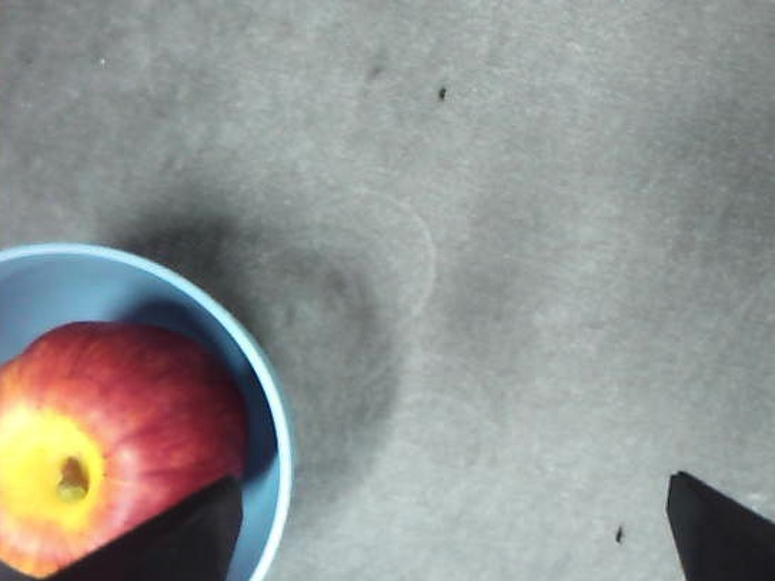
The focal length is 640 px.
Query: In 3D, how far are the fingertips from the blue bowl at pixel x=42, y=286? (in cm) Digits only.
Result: 14
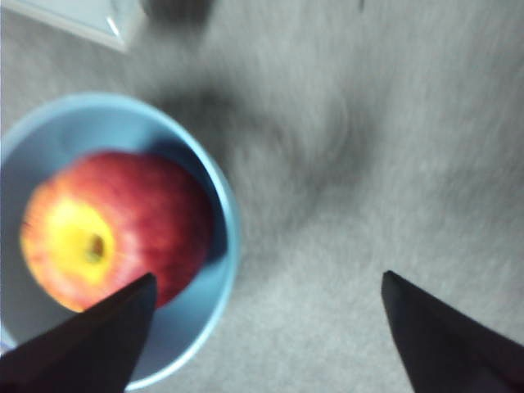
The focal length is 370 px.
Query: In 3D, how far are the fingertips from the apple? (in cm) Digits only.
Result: 6
